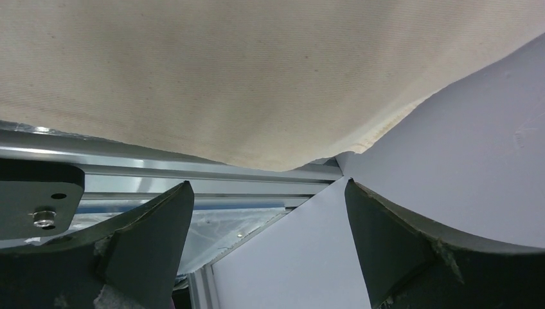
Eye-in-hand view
Q1. How far must the jaws travel forward to reach the level of the cloth near (259, 84)?
A1. 0.023 metres or so.

